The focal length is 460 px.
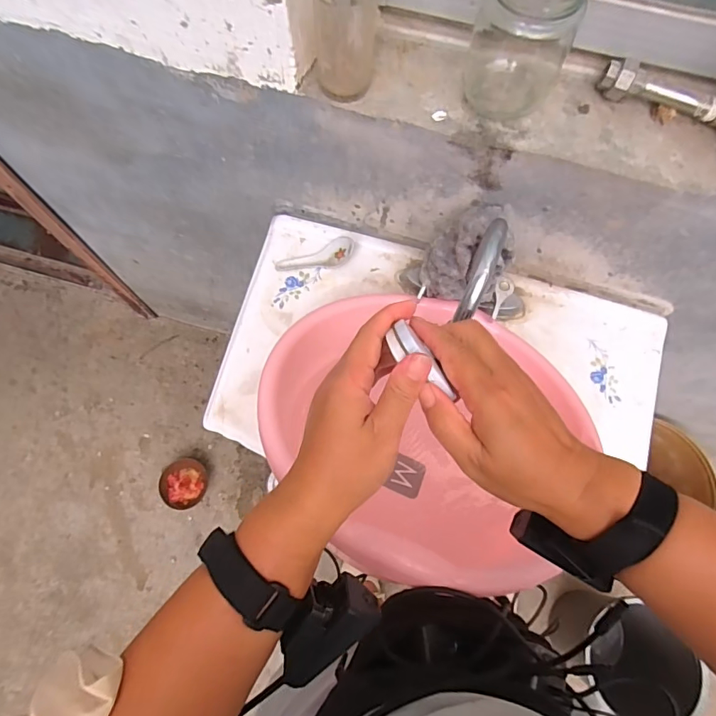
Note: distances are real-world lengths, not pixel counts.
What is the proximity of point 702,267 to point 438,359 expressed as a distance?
0.482 metres

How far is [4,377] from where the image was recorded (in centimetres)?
140.0

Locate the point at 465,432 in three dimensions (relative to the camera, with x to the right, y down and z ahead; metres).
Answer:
(0.064, 0.044, 0.274)

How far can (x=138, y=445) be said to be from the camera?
135.2 centimetres

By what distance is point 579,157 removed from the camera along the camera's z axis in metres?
0.470

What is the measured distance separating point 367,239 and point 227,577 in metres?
0.537

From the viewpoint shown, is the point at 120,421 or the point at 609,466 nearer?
the point at 609,466

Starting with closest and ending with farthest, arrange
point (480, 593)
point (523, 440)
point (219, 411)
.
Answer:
point (523, 440)
point (480, 593)
point (219, 411)

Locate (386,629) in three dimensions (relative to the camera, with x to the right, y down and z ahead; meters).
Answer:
(0.025, 0.246, 0.414)

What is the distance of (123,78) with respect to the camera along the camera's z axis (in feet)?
1.783

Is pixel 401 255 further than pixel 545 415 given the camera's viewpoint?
Yes

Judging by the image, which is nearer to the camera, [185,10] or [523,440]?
[523,440]

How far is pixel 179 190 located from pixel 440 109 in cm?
45.7

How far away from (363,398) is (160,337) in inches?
51.95

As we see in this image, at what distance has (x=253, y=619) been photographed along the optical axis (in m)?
0.261

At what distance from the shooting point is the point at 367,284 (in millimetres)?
683

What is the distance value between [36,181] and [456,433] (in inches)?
38.13

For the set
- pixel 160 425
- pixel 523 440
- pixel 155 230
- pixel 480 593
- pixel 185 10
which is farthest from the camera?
pixel 160 425

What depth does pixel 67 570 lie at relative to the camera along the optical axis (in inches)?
49.04

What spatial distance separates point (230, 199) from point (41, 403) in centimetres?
107.5

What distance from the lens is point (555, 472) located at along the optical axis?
0.876 feet

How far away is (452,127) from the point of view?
1.588 ft

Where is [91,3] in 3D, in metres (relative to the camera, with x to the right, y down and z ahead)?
(-0.269, -0.357, 0.461)
